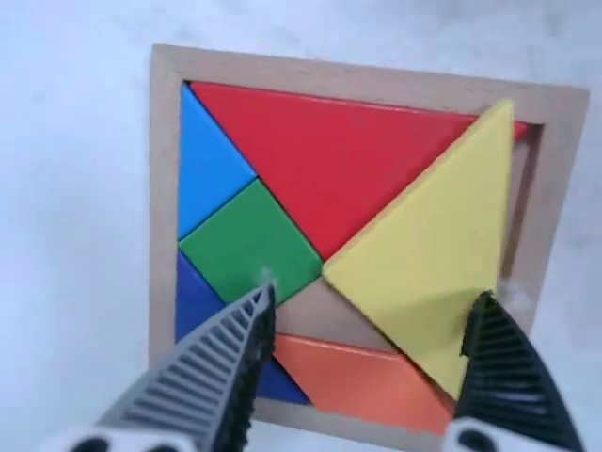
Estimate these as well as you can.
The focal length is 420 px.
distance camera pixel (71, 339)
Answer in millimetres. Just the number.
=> 162
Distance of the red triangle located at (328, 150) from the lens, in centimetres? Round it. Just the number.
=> 12
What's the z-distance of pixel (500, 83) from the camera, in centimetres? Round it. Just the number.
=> 12
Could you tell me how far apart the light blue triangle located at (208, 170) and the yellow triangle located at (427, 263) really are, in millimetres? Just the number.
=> 71
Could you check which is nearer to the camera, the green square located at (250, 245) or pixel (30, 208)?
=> green square located at (250, 245)
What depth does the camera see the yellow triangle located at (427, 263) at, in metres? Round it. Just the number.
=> 0.12
